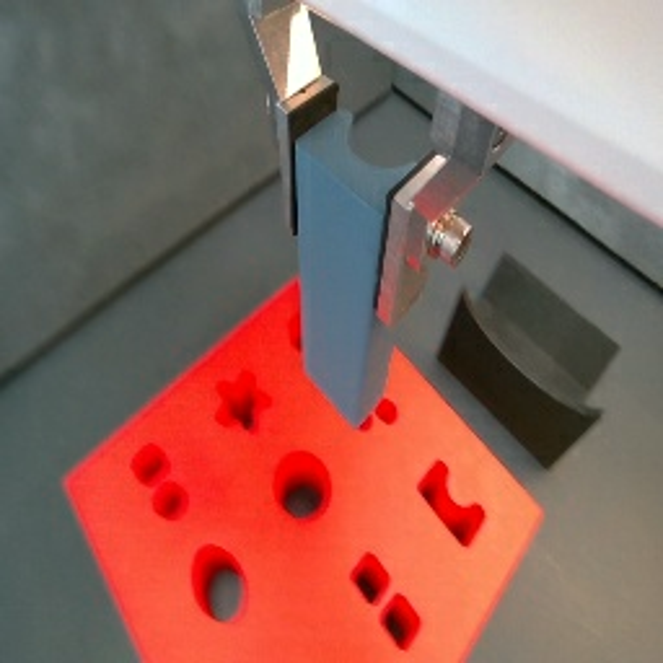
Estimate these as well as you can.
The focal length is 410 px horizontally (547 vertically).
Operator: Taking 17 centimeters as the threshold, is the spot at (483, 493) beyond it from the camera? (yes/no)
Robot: yes
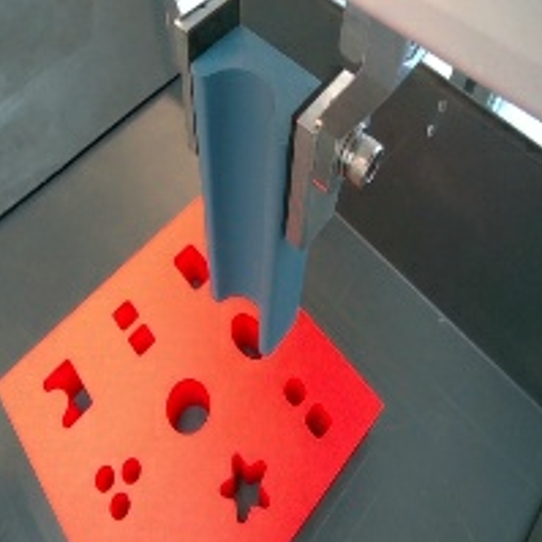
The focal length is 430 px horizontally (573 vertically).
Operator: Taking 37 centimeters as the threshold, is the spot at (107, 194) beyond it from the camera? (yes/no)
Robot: yes
